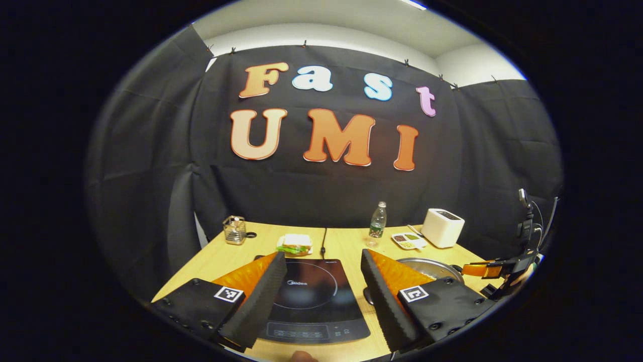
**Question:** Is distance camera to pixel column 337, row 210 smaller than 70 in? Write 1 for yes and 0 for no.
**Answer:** 1

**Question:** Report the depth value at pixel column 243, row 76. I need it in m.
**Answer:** ~0.639 m

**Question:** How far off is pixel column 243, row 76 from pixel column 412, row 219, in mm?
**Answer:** ~1409 mm

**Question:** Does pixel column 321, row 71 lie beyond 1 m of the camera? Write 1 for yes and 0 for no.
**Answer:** 0

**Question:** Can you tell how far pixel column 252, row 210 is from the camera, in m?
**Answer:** ~0.790 m

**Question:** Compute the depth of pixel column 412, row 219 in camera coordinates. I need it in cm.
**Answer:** ~87.0 cm

